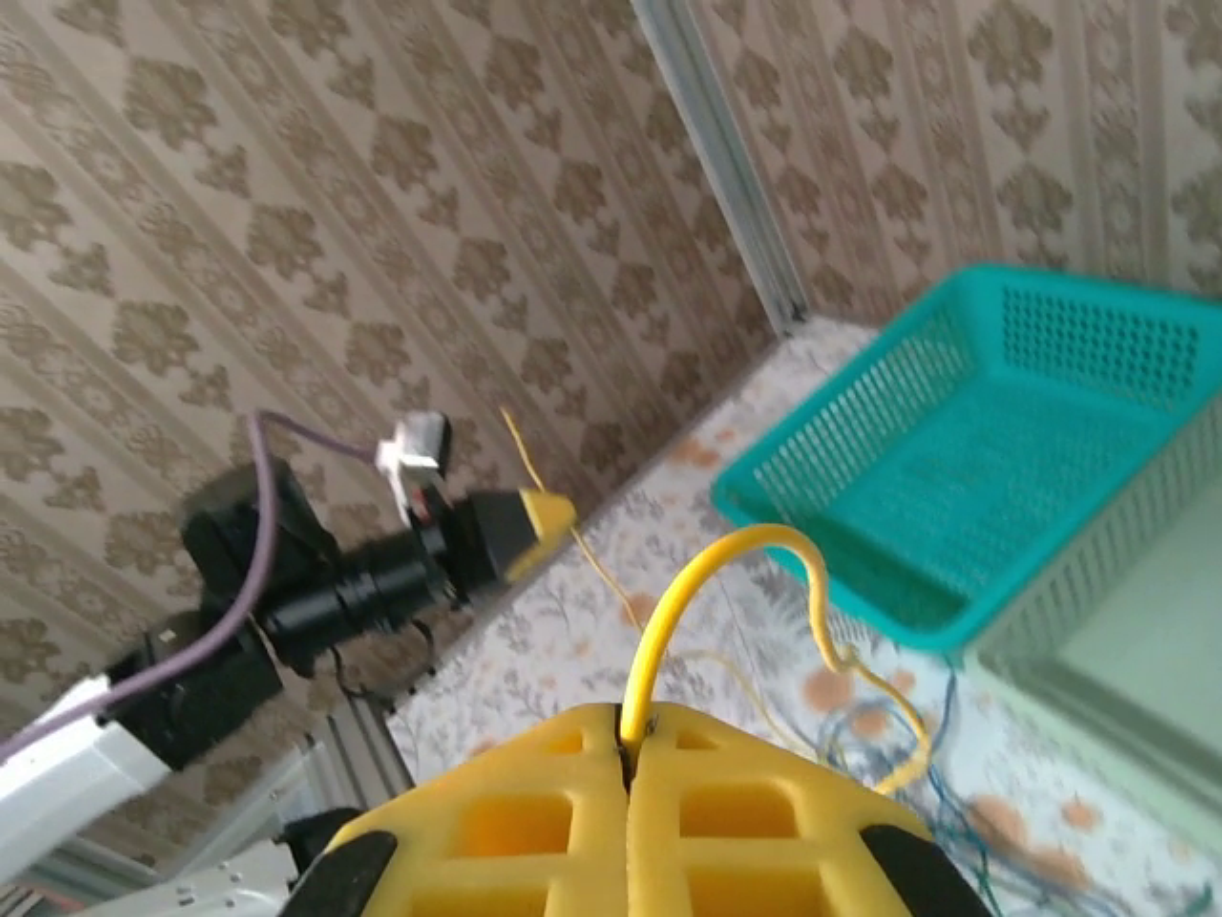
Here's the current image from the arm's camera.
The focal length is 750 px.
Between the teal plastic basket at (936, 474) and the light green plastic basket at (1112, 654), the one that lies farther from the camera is the teal plastic basket.
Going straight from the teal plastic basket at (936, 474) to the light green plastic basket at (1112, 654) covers 21.8 cm.
